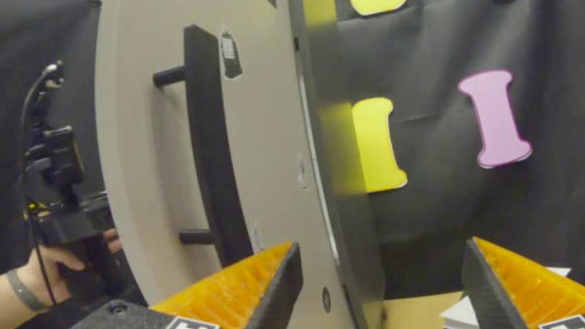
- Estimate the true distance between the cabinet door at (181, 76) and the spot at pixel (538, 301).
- 18.2 cm.
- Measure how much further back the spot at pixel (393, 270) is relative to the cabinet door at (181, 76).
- 63.8 cm.
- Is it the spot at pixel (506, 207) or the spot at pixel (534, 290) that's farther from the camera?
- The spot at pixel (506, 207).
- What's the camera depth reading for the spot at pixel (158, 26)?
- 15.6 cm.
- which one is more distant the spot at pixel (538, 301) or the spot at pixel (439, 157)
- The spot at pixel (439, 157).
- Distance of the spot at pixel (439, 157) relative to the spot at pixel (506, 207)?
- 21.6 cm.
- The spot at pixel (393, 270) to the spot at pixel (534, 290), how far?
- 77.7 cm.
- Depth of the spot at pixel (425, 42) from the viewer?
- 73.7 cm.
